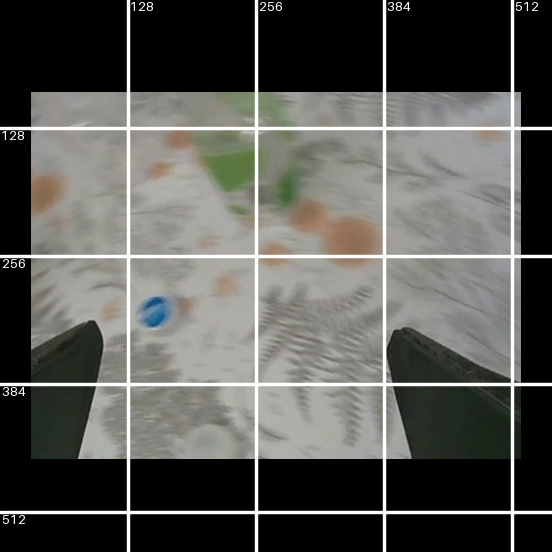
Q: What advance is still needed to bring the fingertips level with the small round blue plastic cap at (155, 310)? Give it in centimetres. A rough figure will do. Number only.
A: 13
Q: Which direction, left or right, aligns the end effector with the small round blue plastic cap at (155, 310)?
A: left
